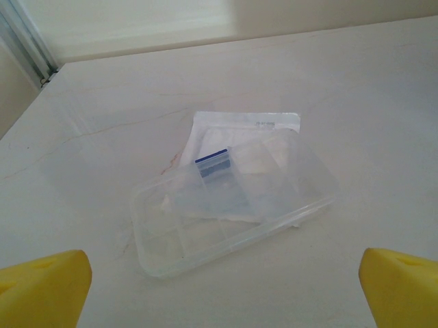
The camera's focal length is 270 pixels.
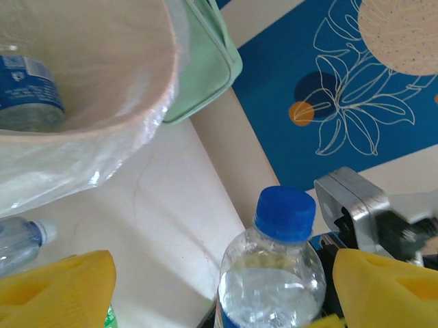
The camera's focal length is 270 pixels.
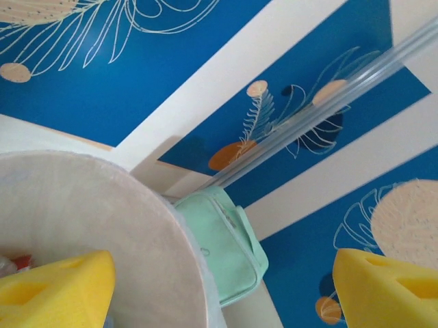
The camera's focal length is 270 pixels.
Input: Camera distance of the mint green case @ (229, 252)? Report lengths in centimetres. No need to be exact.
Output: About 59 cm.
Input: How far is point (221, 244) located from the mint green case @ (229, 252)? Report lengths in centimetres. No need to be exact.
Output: Straight line: 3 cm.
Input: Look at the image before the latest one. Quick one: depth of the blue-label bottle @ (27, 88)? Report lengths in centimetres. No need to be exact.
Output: It's about 22 cm away.
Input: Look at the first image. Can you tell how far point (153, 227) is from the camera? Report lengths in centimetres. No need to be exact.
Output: Roughly 19 cm.
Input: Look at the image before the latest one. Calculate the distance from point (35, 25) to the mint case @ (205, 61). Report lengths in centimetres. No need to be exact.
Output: Estimated: 30 cm.
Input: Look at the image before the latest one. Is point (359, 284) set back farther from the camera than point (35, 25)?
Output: No.
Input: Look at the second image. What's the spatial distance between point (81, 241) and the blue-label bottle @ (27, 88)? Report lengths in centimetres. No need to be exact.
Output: Somewhere around 25 cm.
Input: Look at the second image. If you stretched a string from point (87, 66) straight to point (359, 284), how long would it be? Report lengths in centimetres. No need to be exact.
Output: About 29 cm, straight-line.
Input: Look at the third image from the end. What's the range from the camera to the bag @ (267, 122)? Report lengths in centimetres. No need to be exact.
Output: Maybe 24 cm.
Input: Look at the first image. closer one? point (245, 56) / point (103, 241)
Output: Point (103, 241) sits closer.
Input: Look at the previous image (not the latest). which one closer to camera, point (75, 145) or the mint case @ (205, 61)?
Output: Point (75, 145) is nearer.
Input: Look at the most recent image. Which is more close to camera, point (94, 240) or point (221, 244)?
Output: Point (94, 240) is nearer.
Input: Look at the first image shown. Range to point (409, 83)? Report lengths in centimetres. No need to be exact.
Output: Looks like 26 cm.
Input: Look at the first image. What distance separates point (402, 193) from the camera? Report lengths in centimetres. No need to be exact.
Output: The camera is 18 cm from point (402, 193).
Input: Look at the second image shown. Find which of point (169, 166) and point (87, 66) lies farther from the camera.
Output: point (169, 166)
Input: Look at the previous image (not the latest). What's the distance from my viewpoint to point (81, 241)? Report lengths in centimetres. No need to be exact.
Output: I'd say 39 cm.
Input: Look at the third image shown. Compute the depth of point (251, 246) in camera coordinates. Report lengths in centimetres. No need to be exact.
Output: Maybe 60 cm.
